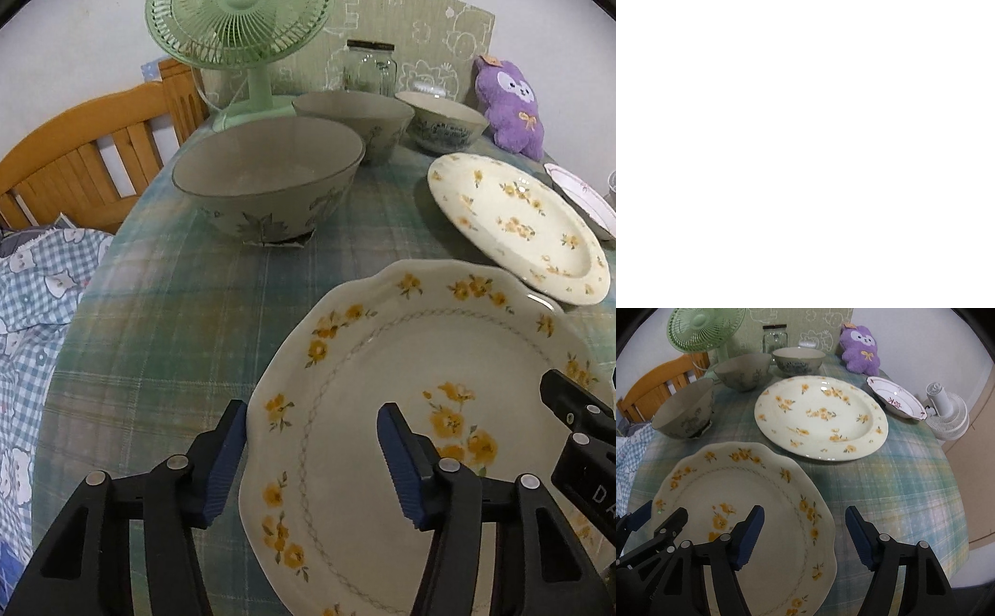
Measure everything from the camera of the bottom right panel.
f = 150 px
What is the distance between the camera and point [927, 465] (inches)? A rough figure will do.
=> Somewhere near 8 in.
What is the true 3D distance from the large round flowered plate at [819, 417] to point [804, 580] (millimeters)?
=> I get 219 mm.
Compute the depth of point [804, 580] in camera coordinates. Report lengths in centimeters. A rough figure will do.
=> Close to 10 cm.
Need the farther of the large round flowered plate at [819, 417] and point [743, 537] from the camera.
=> That would be the large round flowered plate at [819, 417].
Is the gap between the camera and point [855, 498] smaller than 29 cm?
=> Yes.
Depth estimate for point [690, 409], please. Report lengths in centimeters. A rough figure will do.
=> Looks like 13 cm.
